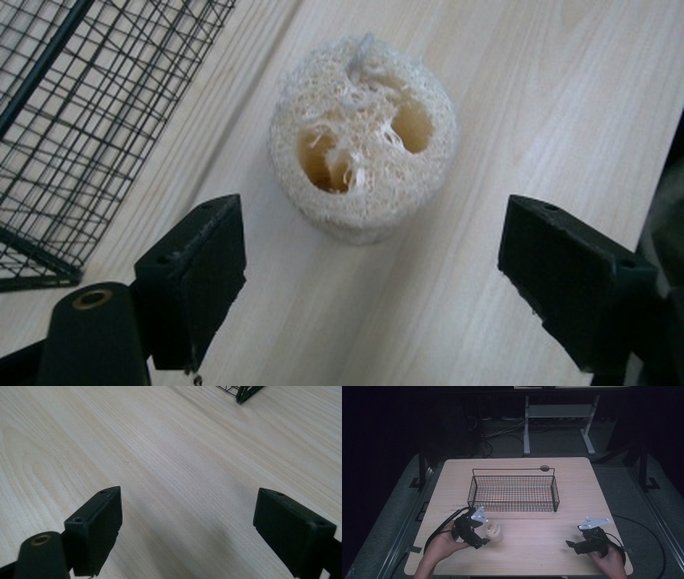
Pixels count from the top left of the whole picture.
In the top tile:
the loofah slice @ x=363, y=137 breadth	6.0 cm.
